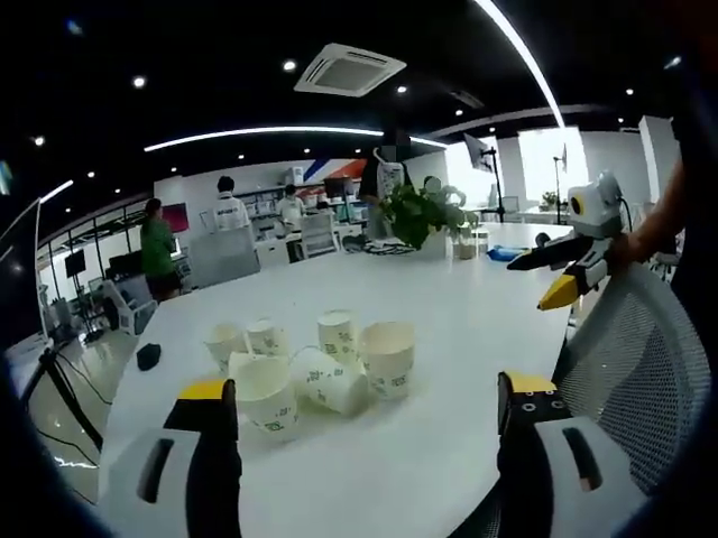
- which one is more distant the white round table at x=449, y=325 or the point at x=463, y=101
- the point at x=463, y=101
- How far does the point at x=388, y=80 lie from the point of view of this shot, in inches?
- 106.3 in
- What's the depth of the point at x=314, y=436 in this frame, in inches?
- 8.5 in
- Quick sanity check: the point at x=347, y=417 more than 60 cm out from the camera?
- no
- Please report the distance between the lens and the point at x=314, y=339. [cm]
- 44.5 cm
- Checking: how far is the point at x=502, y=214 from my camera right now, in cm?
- 199.2 cm
